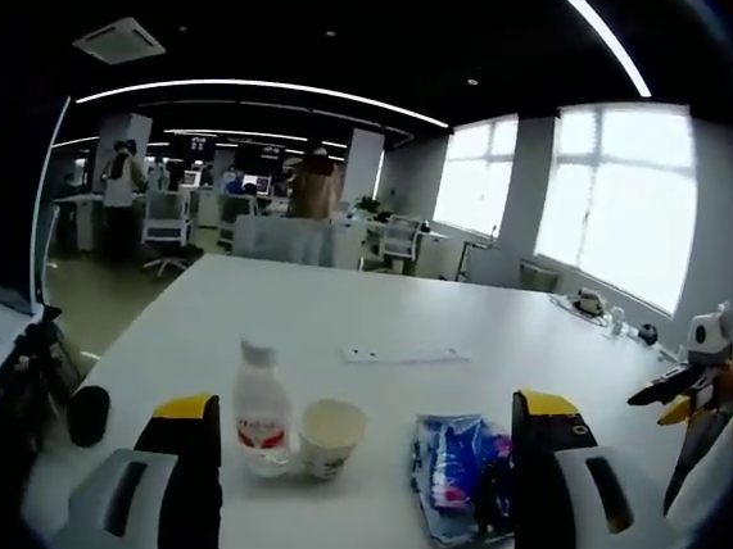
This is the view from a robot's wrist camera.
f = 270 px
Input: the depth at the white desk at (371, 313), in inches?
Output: 28.0 in or so.
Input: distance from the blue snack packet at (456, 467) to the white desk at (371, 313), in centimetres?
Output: Roughly 48.5 cm.
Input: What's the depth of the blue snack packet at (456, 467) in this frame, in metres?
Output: The depth is 0.255 m.
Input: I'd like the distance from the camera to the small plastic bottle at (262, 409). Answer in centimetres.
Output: The camera is 19.0 cm from the small plastic bottle at (262, 409).
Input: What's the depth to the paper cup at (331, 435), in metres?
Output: It's about 0.236 m away.
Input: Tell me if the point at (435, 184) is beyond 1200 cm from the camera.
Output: No.
